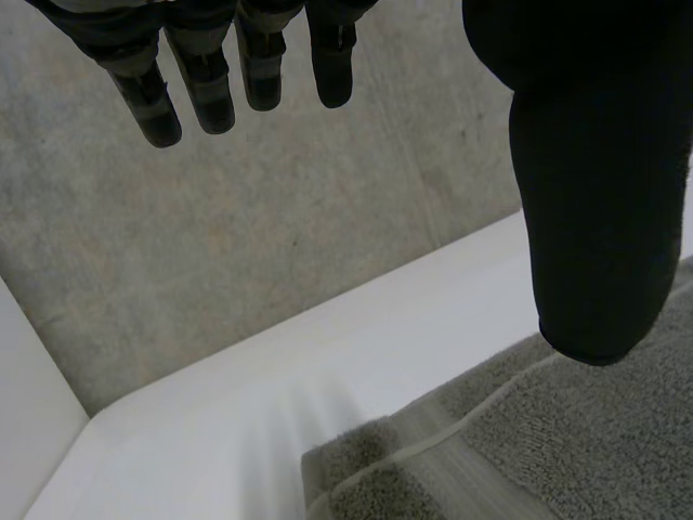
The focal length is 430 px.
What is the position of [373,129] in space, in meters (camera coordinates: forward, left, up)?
(0.626, -0.038, 0.198)

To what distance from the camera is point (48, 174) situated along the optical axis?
0.54 meters

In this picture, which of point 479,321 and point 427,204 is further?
point 427,204

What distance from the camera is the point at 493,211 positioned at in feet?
2.28

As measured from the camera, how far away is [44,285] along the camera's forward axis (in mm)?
554

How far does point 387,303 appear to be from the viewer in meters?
0.55

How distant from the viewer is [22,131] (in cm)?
52.1

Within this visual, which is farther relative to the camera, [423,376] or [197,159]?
[197,159]

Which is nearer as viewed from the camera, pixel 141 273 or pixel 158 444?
pixel 158 444

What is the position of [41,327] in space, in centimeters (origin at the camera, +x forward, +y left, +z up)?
(56.1, 40.7, -8.5)

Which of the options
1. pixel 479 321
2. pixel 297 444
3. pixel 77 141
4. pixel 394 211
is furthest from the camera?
pixel 394 211

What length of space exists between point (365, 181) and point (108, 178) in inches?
13.75

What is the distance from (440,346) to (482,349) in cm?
4.5

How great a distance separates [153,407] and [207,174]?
12.19 inches

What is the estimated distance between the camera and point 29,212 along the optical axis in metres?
0.54

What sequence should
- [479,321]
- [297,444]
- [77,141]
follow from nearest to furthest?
[297,444], [479,321], [77,141]

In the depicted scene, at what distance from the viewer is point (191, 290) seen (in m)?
0.60

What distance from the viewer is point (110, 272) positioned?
0.57 metres

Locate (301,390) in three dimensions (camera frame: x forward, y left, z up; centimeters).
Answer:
(43.7, 4.7, -13.1)

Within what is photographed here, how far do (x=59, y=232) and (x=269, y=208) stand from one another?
0.895ft

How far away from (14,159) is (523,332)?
62.1 cm

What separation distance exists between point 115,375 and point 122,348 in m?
0.04

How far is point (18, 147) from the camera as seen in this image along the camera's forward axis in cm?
52.3
